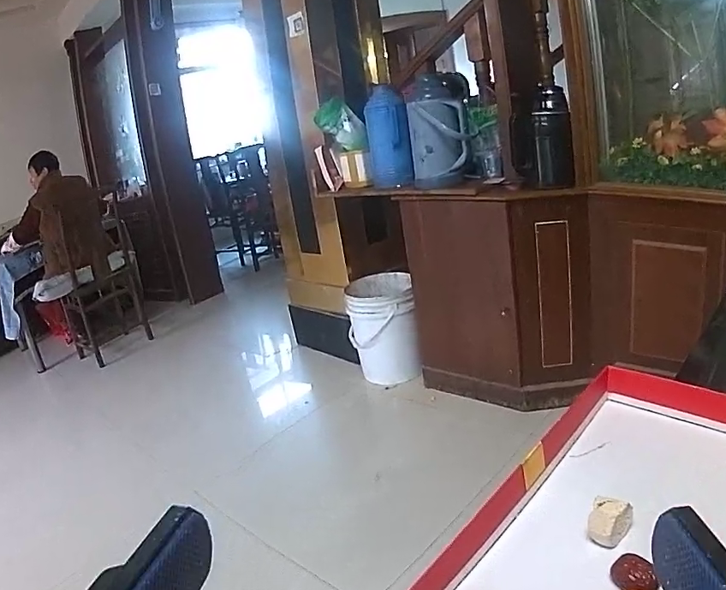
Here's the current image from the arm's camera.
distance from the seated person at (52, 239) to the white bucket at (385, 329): 2.06 m
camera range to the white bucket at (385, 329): 1.96 m
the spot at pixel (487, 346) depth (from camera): 1.69 m
